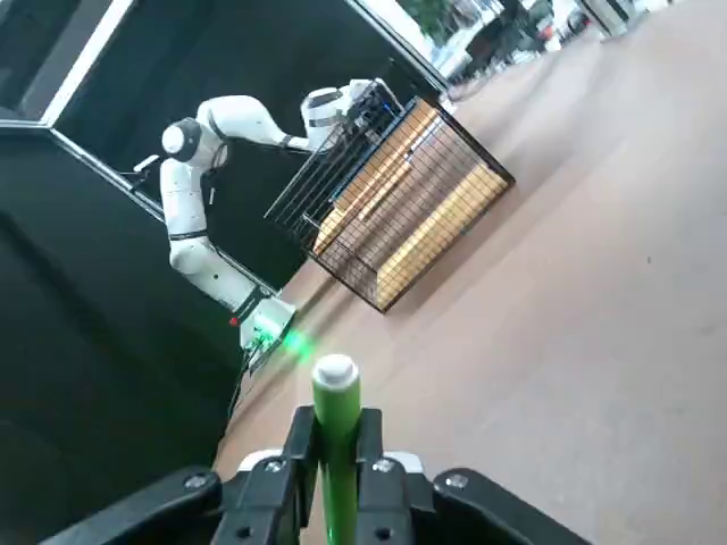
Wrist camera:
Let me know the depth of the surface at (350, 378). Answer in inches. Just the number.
5.3

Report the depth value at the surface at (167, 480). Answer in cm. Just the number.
10.4

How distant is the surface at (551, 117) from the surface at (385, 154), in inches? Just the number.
11.2

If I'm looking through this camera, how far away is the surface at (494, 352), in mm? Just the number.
424

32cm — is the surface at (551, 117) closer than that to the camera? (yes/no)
no

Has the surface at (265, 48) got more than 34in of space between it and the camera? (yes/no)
yes

